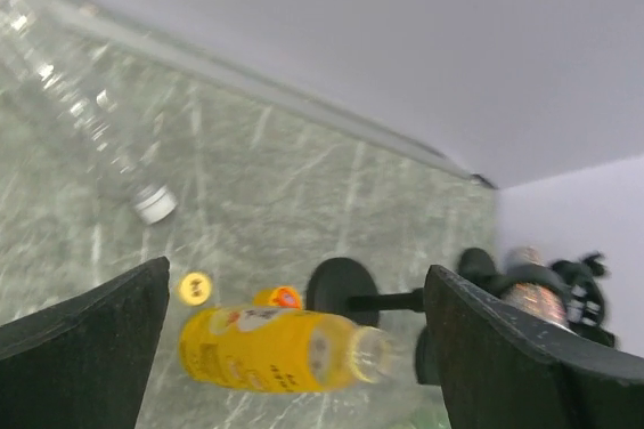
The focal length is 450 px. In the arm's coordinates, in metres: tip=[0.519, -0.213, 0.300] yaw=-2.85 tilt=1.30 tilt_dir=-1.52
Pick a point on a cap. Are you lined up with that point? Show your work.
Cap: pixel (160, 203)
Spot straight below the gripper: (78, 321)
Error right in the image ≈ 0.039 m
Error up in the image ≈ 0.099 m
Image right, in the arm's axes = (cos(yaw), sin(yaw)) = (cos(-2.85), sin(-2.85)) = (-0.958, -0.287)
Image up, in the arm's axes = (-sin(yaw), cos(yaw)) = (0.287, -0.958)
Move = error right × image right + error up × image up = 0.039 × (-0.958, -0.287) + 0.099 × (0.287, -0.958) = (-0.009, -0.106) m
New position = tip + move = (0.519, -0.213) + (-0.009, -0.106) = (0.510, -0.319) m
Length of the move = √((-0.009)² + (-0.106)²) = 0.106 m
Lined up (within 0.02 m)? 0.106 ≥ 0.02, so no
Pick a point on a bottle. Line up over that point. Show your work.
Bottle: pixel (81, 118)
Spot straight below the gripper: (78, 321)
Error right in the image ≈ -0.028 m
Error up in the image ≈ 0.167 m
Image right, in the arm's axes = (cos(yaw), sin(yaw)) = (cos(-2.85), sin(-2.85)) = (-0.958, -0.287)
Image up, in the arm's axes = (-sin(yaw), cos(yaw)) = (0.287, -0.958)
Move = error right × image right + error up × image up = -0.028 × (-0.958, -0.287) + 0.167 × (0.287, -0.958) = (0.075, -0.152) m
New position = tip + move = (0.519, -0.213) + (0.075, -0.152) = (0.594, -0.365) m
Length of the move = √(0.075² + (-0.152)²) = 0.169 m
Lined up to begin with (within 0.02 m)? 0.169 ≥ 0.02, so no
